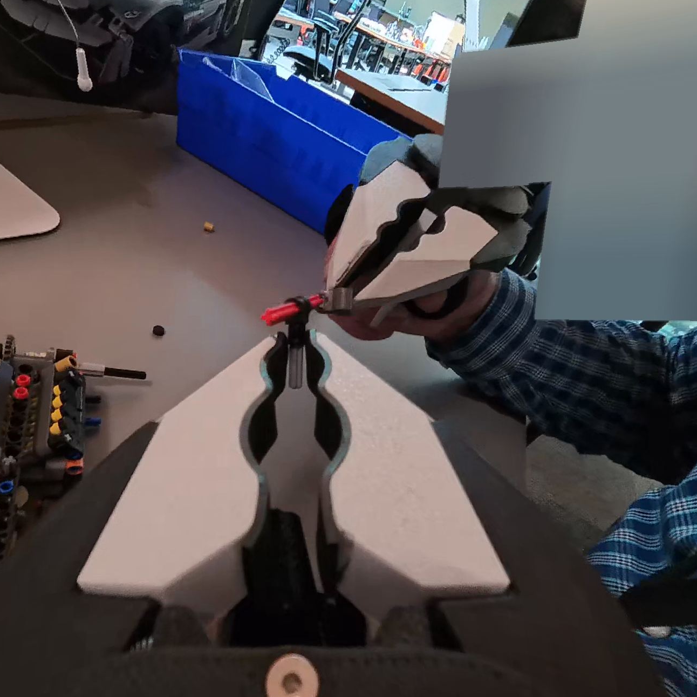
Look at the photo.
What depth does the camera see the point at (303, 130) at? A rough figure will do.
Around 49 cm
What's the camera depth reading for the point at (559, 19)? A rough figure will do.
Around 21 cm
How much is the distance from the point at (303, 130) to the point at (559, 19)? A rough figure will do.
Around 32 cm
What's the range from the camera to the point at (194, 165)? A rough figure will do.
Around 54 cm
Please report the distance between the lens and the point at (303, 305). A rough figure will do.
Around 14 cm
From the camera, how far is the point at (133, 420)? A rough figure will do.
Around 23 cm
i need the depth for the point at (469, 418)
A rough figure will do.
Around 38 cm
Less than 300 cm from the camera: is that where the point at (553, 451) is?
Yep
